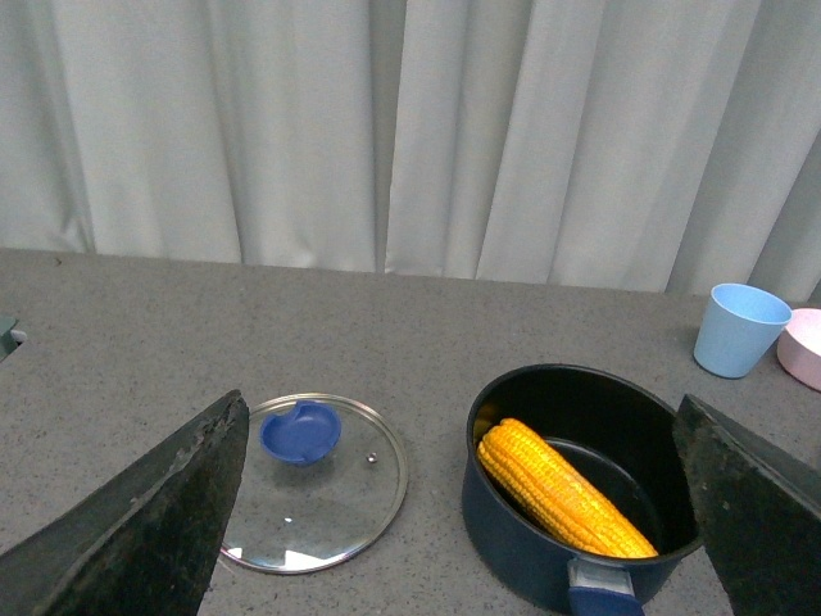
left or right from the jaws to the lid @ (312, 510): left
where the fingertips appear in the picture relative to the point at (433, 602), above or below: above
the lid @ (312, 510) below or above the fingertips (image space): below
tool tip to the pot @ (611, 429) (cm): 37
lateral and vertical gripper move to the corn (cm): 9 to the right, then 22 down
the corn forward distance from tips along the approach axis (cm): 17
